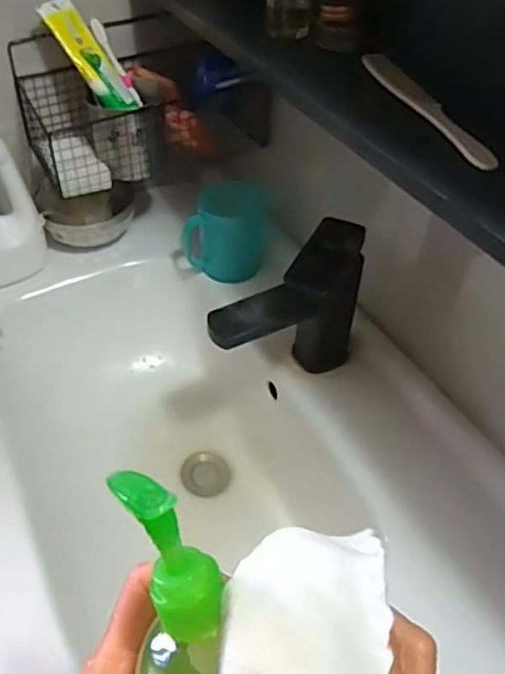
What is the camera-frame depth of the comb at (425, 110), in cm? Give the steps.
Edges: (365, 54), (495, 169)
True span parallel to the image plane ≈ 12.8 cm
Span in the image = √((495 - 365)² + (169 - 54)²) = 174 px
Focal length ≈ 620 px
Depth = focal length × true span / span in the image = 620 × 12.8 / 174 = 45.6 cm
